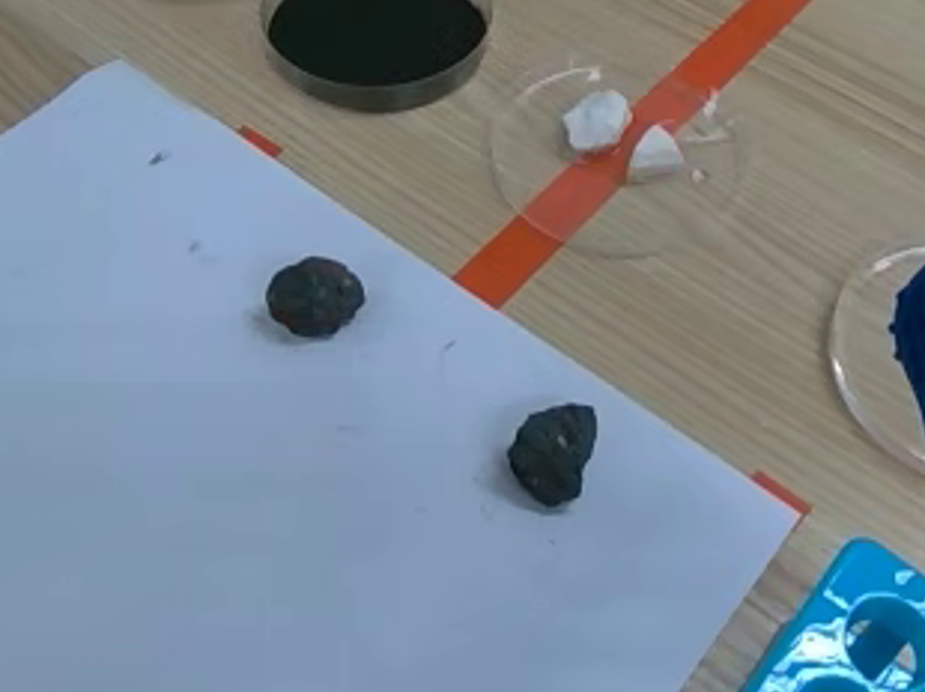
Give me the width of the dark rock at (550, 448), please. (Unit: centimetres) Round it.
It's about 2 cm across.
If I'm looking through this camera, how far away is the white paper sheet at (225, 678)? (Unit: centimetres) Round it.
30 cm from the camera.
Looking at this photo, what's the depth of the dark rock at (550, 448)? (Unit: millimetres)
Depth: 330 mm.
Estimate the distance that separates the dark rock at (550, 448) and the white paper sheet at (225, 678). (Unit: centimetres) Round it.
Somewhere around 11 cm.
